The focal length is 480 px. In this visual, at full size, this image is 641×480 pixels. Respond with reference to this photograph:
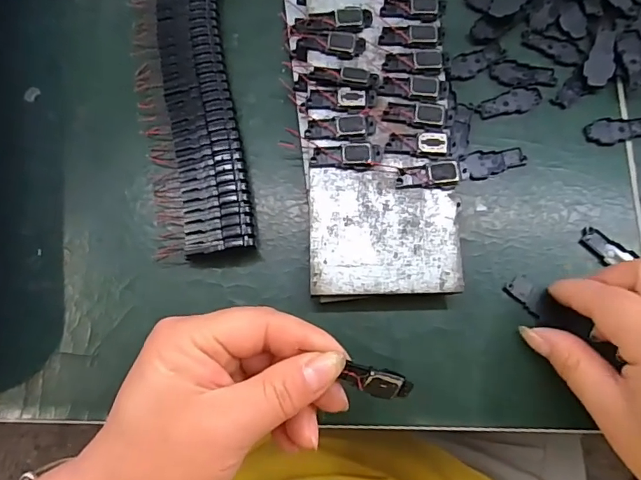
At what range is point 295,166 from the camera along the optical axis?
28.7 centimetres

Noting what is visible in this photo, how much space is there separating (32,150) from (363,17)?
8.45 inches

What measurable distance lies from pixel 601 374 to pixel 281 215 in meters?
0.179

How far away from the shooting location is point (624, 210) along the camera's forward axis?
0.910 ft

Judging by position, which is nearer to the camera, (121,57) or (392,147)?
(392,147)

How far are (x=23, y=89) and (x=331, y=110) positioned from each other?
195 mm

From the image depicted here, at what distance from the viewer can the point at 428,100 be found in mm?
276

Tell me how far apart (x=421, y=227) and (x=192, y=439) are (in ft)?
0.508

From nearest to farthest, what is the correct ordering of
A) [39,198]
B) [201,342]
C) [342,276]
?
1. [201,342]
2. [342,276]
3. [39,198]

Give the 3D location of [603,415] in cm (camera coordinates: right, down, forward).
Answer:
(12.7, 7.9, 21.6)

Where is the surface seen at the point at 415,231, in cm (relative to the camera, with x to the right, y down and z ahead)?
(5.1, -0.5, 26.0)

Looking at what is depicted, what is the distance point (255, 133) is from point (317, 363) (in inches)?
6.12

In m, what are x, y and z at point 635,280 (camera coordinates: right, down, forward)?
(0.147, 0.019, 0.226)

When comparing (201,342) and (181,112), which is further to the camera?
(181,112)

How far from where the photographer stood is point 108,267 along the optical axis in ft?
0.870

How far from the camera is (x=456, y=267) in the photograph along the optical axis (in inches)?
10.00

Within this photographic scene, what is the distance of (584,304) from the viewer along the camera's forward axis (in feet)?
0.754

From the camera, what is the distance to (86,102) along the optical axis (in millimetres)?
300

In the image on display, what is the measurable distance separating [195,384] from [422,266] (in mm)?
130

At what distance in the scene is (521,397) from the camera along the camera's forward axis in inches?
9.74

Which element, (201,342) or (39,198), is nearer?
(201,342)

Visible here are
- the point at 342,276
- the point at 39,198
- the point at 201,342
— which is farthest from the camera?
the point at 39,198

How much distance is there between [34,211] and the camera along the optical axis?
28.0 cm
